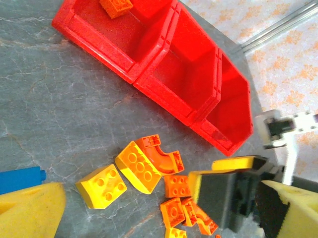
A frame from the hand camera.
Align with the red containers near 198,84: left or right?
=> Right
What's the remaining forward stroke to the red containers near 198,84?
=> 28.3 centimetres
